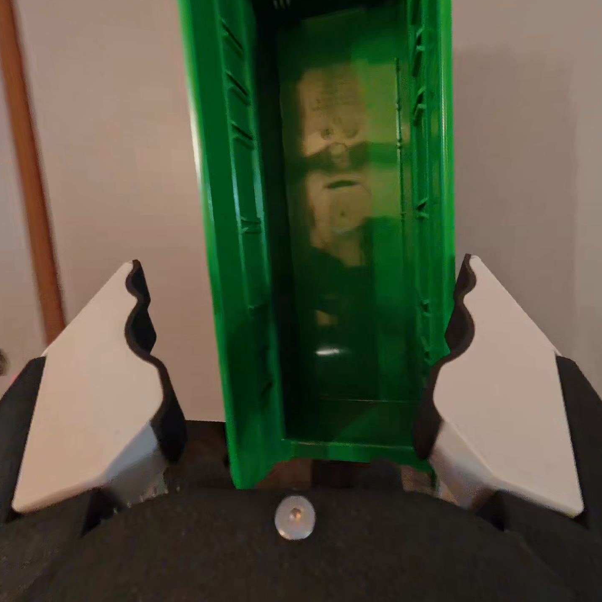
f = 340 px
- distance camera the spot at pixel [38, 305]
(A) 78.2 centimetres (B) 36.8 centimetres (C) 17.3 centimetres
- B
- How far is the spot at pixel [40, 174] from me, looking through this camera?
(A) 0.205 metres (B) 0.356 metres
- B
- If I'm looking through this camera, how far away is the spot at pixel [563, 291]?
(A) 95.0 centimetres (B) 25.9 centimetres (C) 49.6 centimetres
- B
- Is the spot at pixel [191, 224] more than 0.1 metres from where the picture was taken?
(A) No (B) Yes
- B
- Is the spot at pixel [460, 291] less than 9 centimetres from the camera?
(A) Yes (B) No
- B
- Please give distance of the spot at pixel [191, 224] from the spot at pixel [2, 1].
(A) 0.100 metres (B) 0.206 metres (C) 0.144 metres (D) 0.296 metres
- D
